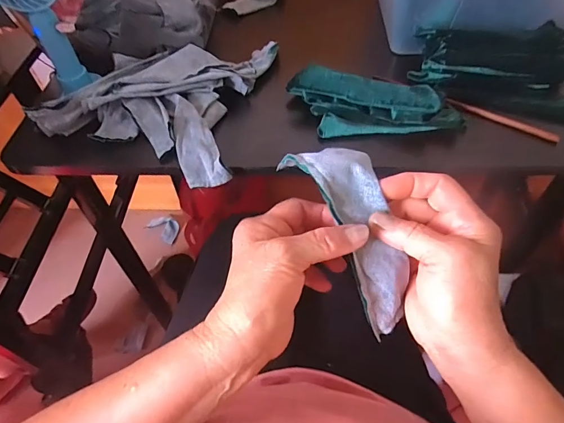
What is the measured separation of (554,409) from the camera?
0.234 meters

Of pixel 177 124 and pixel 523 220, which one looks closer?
pixel 177 124

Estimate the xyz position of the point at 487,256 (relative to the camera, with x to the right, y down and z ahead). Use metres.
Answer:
(0.132, 0.029, 0.247)

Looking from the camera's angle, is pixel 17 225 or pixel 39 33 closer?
pixel 39 33

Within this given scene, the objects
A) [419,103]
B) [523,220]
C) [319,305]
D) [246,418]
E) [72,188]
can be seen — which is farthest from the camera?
[72,188]

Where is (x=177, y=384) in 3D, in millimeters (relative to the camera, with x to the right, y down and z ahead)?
(-65, 107, 239)

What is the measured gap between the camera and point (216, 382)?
0.805 ft

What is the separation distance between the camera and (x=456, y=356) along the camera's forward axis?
0.821ft

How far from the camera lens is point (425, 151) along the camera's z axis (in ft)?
1.601

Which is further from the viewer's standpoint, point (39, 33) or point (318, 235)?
point (39, 33)

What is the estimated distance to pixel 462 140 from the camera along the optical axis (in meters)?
0.482

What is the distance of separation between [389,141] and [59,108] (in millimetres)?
413

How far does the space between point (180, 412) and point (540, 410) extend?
0.222 m

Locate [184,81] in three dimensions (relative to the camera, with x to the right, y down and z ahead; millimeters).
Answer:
(-127, -170, 503)

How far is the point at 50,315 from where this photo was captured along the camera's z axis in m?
1.029

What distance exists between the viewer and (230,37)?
2.327ft

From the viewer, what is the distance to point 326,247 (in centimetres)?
26.2

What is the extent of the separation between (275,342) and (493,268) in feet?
0.495

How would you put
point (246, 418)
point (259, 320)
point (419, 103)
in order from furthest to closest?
point (419, 103) > point (246, 418) > point (259, 320)

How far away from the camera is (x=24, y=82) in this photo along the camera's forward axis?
634 mm

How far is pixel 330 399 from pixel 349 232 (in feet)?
0.531

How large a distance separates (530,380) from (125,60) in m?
0.543

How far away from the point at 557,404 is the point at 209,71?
0.493 metres
